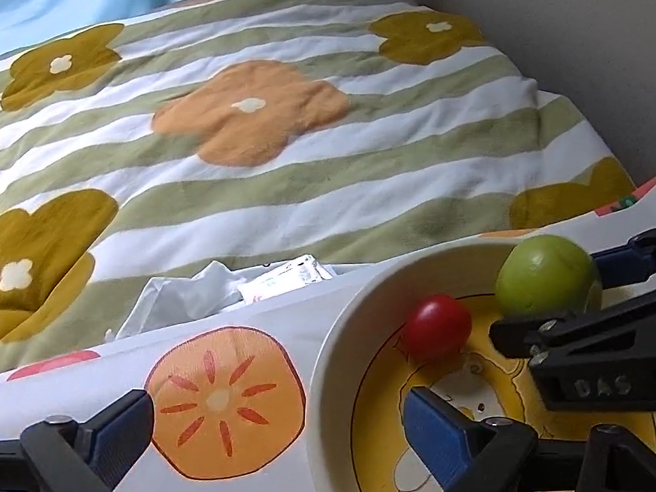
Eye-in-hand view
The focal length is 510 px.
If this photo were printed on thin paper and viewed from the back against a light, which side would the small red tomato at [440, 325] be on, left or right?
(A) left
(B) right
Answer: (A) left
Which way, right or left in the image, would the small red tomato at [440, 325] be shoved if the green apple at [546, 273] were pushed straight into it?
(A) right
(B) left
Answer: (B) left
